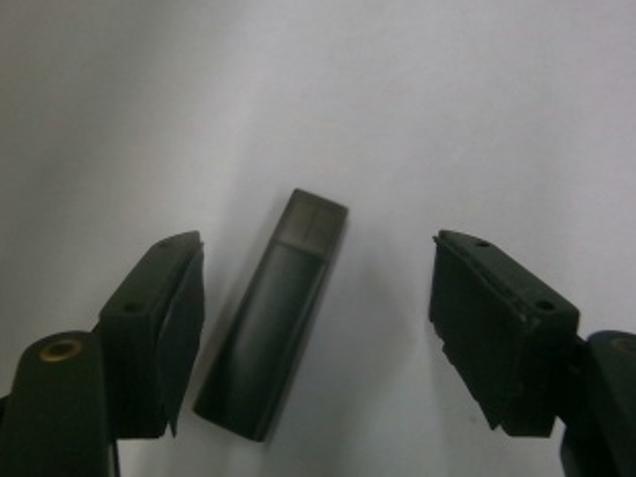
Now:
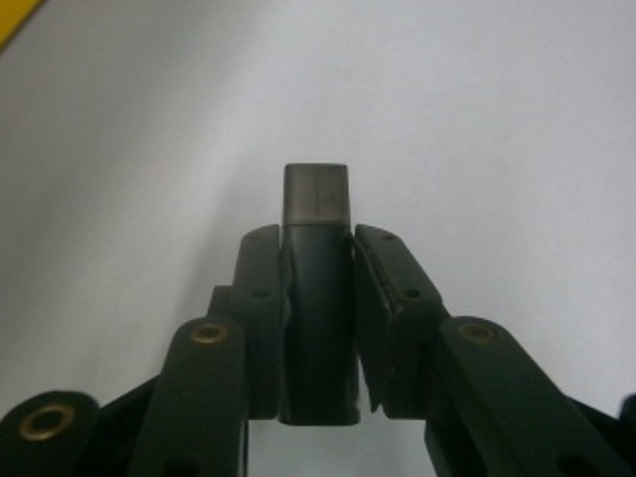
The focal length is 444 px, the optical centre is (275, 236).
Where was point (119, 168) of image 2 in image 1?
[110, 145]
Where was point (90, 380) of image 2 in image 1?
hidden
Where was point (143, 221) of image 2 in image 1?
[143, 206]
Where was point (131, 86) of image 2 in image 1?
[116, 44]
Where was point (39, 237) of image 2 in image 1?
[27, 234]
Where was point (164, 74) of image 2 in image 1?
[153, 26]
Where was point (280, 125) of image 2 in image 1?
[295, 78]
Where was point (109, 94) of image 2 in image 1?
[91, 56]
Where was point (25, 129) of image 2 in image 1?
out of view
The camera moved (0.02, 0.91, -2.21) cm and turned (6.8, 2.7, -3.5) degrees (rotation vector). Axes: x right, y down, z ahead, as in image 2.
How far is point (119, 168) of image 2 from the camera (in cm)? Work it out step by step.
In image 1: (110, 145)
Lens distortion: small
With the camera's turn undone = (110, 145) rotated by (-6.8, -2.7, 3.5) degrees = (93, 187)
Shift in x = 93 - 119 = -26 px
Pixels from centre = 93 - 275 = -182 px
Depth = (focal length * move right - pixels from centre * move ahead) / shift = (444 * 0.02 - (-182) * (-2.21)) / (-26) = (8.88 - 402.22) / (-26) = -393.34 / (-26) = 15.1 cm
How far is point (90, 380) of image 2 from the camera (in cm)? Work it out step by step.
In image 1: hidden, so can't triangulate
Estimated depth ~ 12.7 cm
